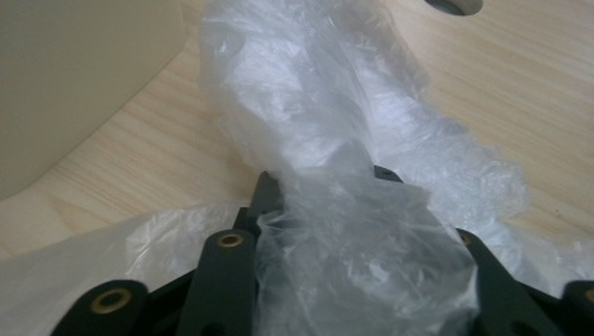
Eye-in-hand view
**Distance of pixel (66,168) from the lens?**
About 0.135 meters from the camera.

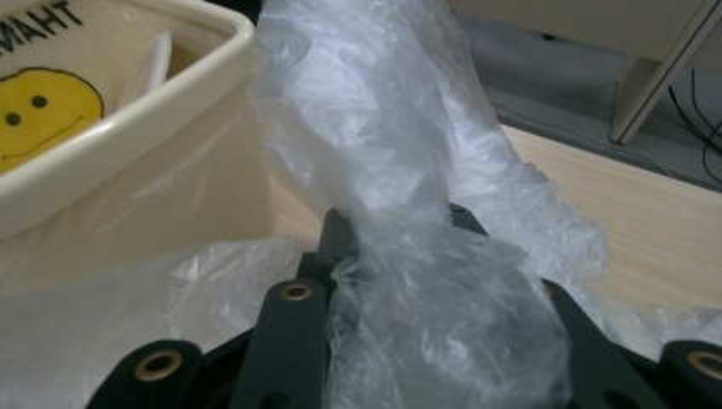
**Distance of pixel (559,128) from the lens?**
About 1.510 meters from the camera.

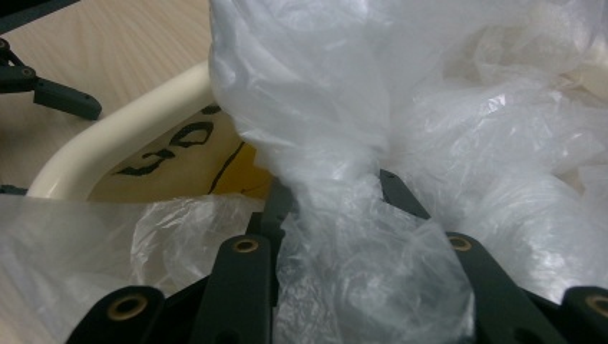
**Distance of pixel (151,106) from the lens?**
About 0.083 meters from the camera.

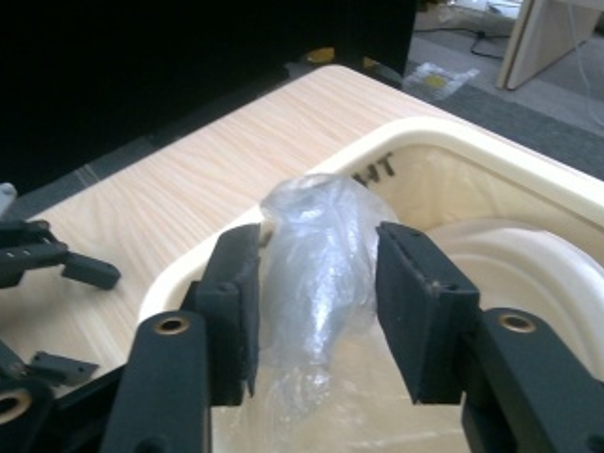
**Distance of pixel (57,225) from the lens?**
About 0.371 meters from the camera.

